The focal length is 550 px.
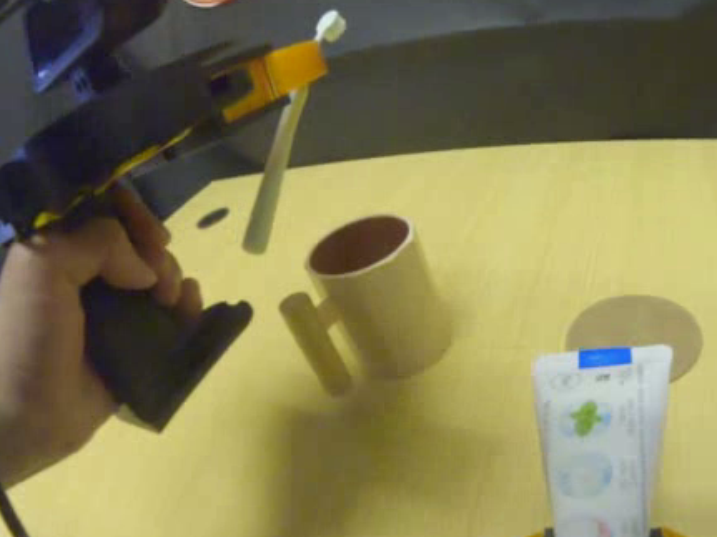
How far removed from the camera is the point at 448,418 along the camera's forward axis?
328 mm

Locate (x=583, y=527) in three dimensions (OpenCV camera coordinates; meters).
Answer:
(0.050, 0.072, 0.111)

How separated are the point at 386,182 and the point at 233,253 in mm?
215

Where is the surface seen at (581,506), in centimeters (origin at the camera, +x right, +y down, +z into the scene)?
(5.1, 6.6, 11.4)

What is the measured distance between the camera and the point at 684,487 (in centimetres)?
21.8

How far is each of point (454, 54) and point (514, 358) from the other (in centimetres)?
46.2

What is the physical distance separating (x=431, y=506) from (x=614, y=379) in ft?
0.642

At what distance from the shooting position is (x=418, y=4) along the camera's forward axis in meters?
0.616

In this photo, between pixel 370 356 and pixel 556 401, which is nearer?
pixel 556 401

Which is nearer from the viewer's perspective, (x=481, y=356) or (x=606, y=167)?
(x=481, y=356)

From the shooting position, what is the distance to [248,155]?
0.881 metres

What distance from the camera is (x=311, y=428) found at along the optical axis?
369 mm

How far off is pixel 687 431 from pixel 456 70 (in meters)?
0.556

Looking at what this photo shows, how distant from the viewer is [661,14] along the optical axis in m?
0.481

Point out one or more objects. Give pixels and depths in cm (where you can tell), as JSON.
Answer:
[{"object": "slim pale toothbrush", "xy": [281, 140]}, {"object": "peg handle", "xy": [316, 346], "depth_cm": 33.6}, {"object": "round brown coaster", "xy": [634, 326], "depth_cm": 33.0}, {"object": "white printed toothpaste tube", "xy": [603, 482], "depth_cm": 11.3}]

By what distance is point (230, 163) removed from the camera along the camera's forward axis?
0.912 m

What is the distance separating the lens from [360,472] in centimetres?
31.8

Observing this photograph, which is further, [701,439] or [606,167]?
[606,167]
